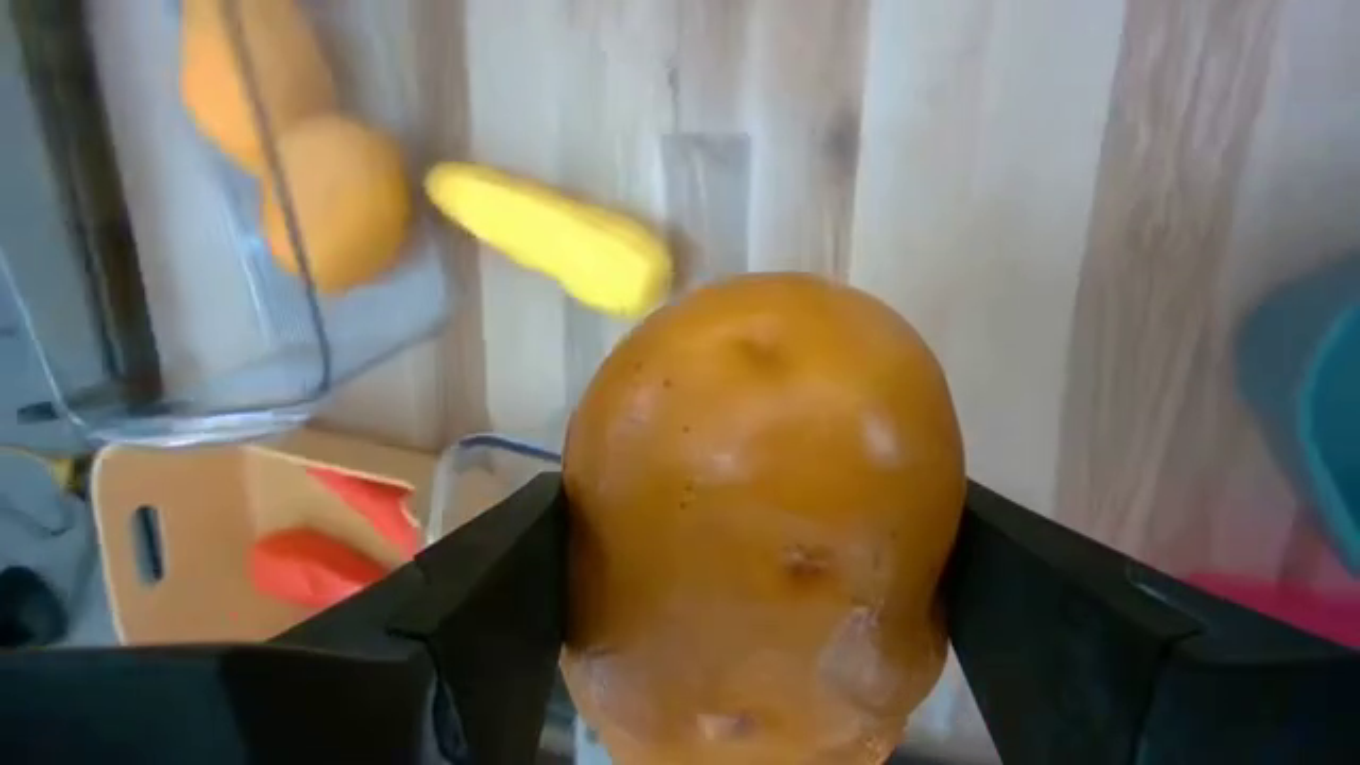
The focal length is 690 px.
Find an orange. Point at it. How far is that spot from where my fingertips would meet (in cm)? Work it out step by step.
Where the fingertips would meet: at (750, 511), depth ≈ 11.0 cm
Orange: at (290, 71), depth ≈ 29.6 cm
Ahead = object depth − fingertip depth = 29.6 − 11.0 = 18.6 cm
Right of the fingertips ≈ -18.2 cm
Down from the fingertips ≈ -15.8 cm
Total distance = √(ahead² + right² + down²) = √(18.6² + (-18.2)² + (-15.8)²) = 30.4 cm
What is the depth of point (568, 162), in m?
0.313
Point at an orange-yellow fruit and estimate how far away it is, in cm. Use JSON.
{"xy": [761, 460], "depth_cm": 8.2}
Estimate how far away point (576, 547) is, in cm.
9.6
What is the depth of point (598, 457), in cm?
9.1
